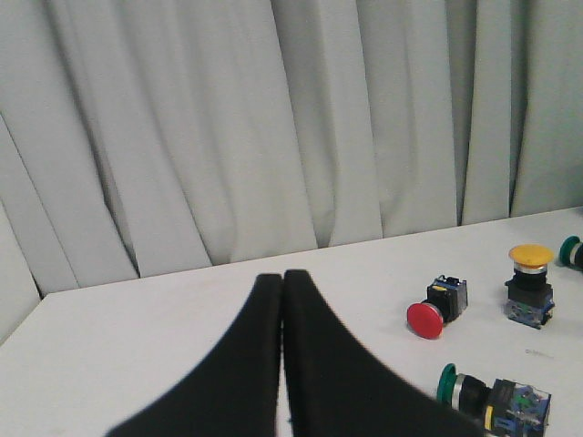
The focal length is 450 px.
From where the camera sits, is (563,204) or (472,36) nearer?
(472,36)

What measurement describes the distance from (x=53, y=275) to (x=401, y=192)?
54.5cm

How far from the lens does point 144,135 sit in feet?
1.99

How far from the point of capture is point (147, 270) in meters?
0.69

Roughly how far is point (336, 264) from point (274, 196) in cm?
13.7

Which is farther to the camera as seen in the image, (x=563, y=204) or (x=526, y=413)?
(x=563, y=204)

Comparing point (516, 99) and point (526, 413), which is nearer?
point (526, 413)

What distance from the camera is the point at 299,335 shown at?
0.09 metres

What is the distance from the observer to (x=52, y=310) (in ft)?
2.18

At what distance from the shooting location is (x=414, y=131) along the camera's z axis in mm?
637

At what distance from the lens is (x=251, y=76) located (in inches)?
23.13

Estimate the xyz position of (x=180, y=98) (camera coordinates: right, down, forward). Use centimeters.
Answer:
(-14.9, -13.4, 59.9)

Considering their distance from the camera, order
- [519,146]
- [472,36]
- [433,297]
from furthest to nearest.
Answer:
[519,146] → [472,36] → [433,297]

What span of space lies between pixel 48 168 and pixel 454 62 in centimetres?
57.2

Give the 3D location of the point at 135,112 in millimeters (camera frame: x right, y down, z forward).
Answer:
(-207, -114, 593)

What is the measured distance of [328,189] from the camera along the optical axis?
67.3cm

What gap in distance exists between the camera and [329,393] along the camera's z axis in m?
0.07

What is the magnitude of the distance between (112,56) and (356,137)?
13.19 inches

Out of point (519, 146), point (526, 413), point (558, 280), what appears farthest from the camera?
point (519, 146)

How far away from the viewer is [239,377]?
7.1cm

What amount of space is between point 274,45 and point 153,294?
39.1 cm

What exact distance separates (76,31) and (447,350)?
21.95 inches

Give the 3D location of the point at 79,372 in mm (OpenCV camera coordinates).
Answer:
(-239, 197, 508)
